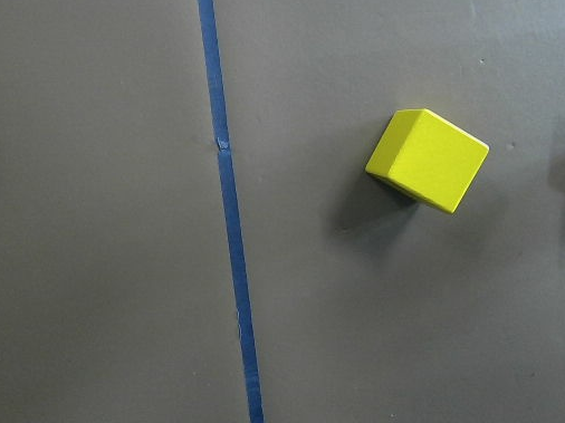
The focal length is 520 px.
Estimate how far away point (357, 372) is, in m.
0.371
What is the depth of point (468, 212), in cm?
37.1
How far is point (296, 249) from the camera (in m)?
0.363
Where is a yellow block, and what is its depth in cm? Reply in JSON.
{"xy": [424, 155], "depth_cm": 31.6}
